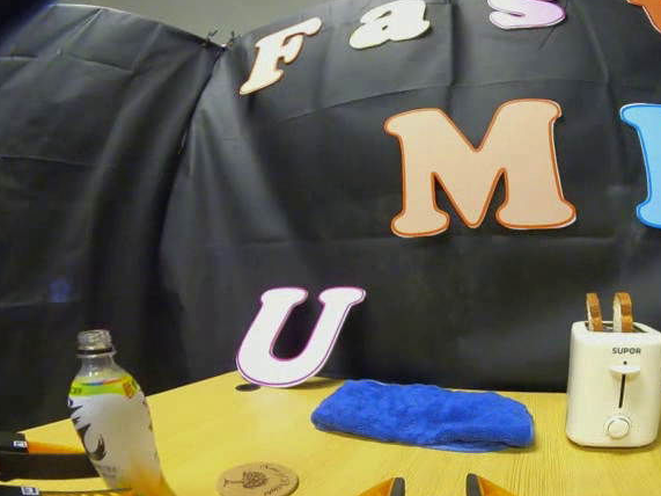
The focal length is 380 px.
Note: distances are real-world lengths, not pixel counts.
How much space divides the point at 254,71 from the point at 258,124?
0.321m

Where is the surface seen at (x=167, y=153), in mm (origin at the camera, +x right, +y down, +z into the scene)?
(-642, -428, 1283)

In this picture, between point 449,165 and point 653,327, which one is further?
point 449,165

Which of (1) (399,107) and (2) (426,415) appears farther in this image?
(1) (399,107)

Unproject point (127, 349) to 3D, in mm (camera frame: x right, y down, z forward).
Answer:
(-723, 329, 1096)

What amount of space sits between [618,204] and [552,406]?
460 mm

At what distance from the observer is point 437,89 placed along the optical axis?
81.0 cm

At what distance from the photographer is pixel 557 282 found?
605 mm

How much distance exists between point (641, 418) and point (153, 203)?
1486mm

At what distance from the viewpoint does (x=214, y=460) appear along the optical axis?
0.407m

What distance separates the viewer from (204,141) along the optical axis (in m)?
1.297

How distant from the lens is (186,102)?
131.8 centimetres

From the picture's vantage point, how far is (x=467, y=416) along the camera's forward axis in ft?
1.438

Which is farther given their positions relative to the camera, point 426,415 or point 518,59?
point 518,59

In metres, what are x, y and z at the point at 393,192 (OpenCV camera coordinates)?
(0.137, -0.145, 0.836)

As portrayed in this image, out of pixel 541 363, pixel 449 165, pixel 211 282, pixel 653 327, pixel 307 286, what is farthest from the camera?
pixel 211 282

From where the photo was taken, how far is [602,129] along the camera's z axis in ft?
1.880

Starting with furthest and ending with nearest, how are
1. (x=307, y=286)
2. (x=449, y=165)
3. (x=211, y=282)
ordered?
(x=211, y=282) > (x=307, y=286) > (x=449, y=165)

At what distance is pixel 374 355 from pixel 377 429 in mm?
375

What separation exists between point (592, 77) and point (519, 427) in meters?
0.822

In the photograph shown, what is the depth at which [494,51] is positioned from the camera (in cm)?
74.2

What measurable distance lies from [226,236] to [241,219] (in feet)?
0.290

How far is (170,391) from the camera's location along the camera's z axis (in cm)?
79.4
